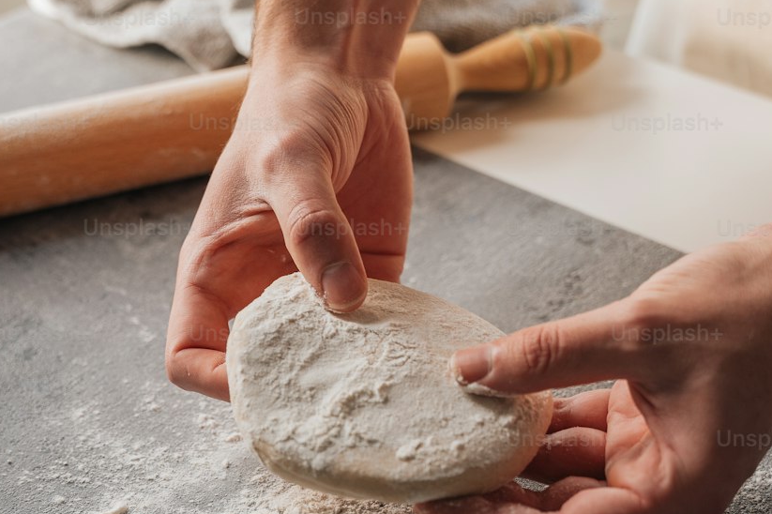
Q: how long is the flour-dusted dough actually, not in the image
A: 14.7 cm.
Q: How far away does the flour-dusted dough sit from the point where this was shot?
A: 79.5 cm or so.
